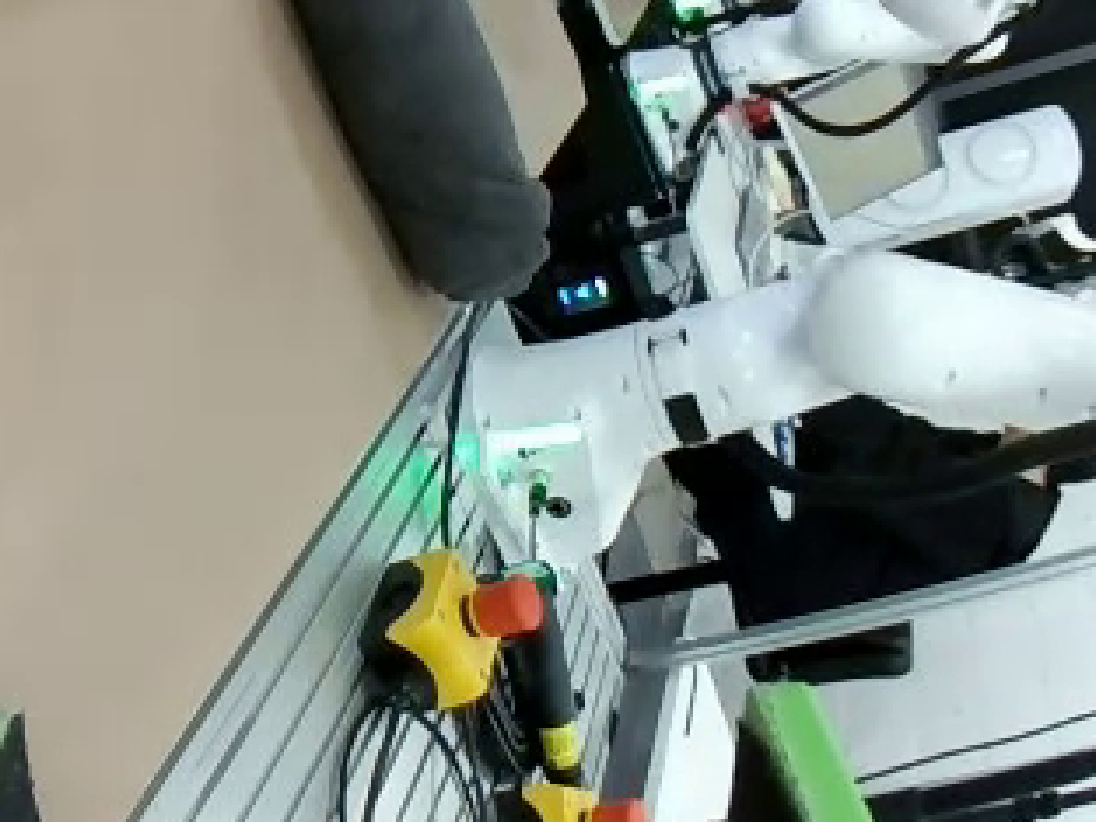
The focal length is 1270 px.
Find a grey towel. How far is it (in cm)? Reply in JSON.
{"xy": [411, 138], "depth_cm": 59.6}
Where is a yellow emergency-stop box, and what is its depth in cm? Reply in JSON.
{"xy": [456, 620], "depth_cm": 79.9}
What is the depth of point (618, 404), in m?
1.004
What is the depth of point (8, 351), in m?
0.361
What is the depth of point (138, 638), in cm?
38.0
